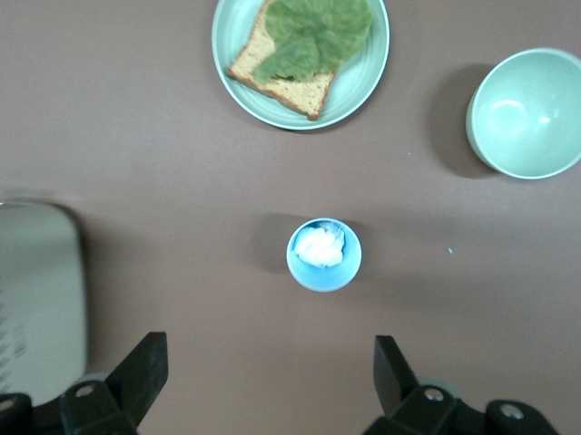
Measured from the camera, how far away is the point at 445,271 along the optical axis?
0.45 metres

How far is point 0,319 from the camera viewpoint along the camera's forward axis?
0.32 meters

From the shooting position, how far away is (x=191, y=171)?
44.2cm

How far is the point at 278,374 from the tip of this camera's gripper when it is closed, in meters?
0.34

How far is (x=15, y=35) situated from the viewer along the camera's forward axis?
425 millimetres

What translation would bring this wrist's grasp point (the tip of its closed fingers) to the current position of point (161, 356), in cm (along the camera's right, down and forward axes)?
(-4.5, -0.6, -1.9)

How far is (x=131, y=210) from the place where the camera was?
0.45 m

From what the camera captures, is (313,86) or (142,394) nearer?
(142,394)

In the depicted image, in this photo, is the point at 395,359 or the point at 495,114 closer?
the point at 395,359

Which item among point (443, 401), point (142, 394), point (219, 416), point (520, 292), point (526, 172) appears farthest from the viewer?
point (219, 416)

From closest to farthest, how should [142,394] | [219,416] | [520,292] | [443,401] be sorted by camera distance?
[443,401] < [142,394] < [520,292] < [219,416]

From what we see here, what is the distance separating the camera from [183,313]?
0.47 m

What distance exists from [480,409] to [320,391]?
8.62 inches

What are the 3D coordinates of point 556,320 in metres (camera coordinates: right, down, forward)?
(0.345, 0.130, 0.456)

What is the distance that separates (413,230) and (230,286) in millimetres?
247

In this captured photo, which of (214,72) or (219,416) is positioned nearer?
(214,72)

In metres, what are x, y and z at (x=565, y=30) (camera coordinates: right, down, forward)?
(0.320, -0.225, 0.412)

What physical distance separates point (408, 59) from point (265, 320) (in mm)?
373

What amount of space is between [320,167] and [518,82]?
246mm

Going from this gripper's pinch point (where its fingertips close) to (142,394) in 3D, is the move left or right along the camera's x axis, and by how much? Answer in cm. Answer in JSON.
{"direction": "left", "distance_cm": 4.5}

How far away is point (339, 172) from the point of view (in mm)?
439

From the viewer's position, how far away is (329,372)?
0.47 m

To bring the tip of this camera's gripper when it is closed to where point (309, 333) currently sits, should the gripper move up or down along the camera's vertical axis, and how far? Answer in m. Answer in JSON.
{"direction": "down", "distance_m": 0.086}

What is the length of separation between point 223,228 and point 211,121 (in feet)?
0.44

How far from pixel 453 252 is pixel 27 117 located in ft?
1.85

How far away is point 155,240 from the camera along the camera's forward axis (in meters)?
0.45

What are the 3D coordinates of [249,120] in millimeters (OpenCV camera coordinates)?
(-54, -125, 433)
